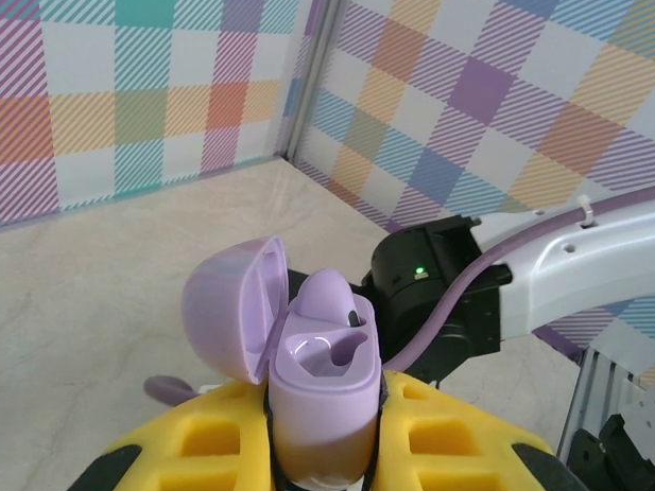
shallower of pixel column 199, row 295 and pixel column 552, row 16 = Pixel column 199, row 295.
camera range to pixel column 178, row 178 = 779 mm.
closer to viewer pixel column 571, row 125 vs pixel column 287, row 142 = Pixel column 571, row 125.
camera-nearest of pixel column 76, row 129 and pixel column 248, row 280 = Pixel column 248, row 280.
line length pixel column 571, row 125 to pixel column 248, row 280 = 734 mm.
